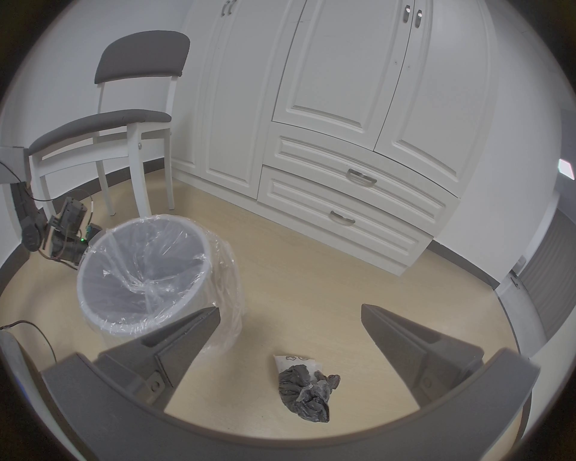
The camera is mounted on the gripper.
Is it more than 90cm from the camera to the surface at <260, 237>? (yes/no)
No

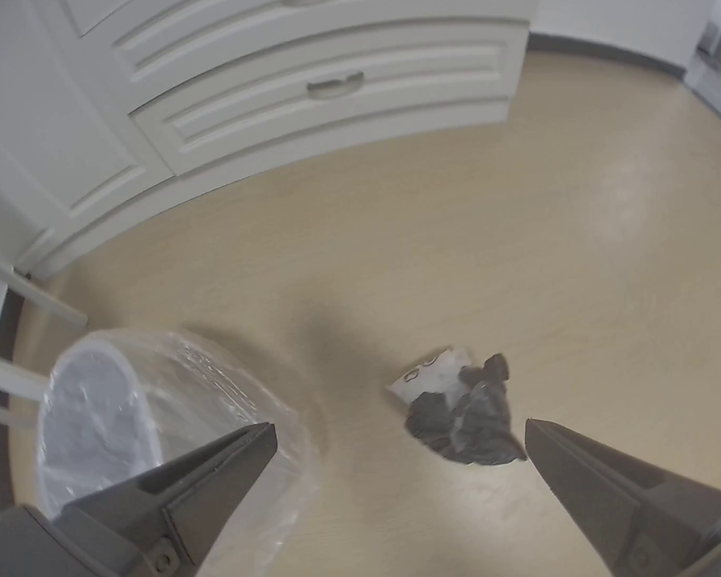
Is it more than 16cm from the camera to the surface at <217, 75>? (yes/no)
Yes

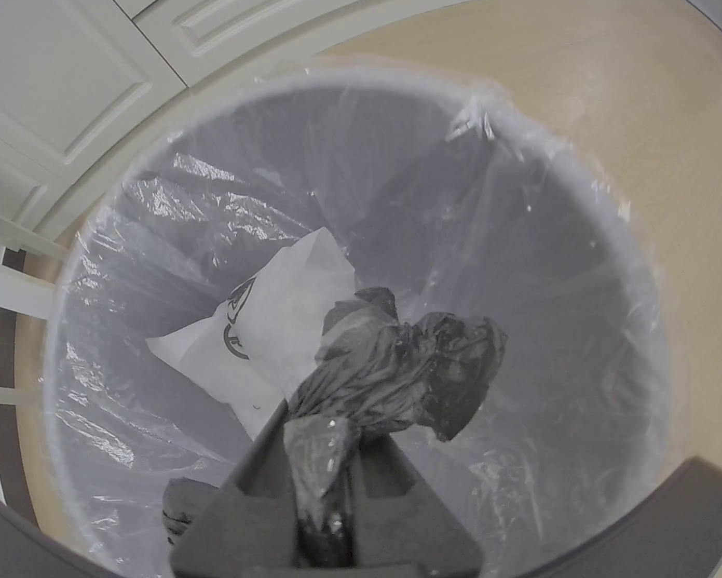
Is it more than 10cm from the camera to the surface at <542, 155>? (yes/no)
No

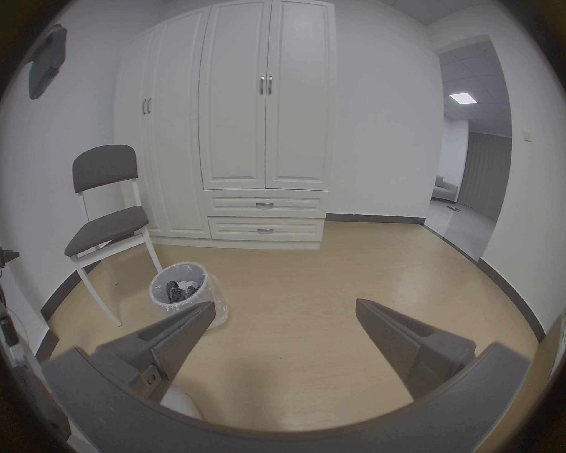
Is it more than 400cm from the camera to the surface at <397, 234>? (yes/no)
No

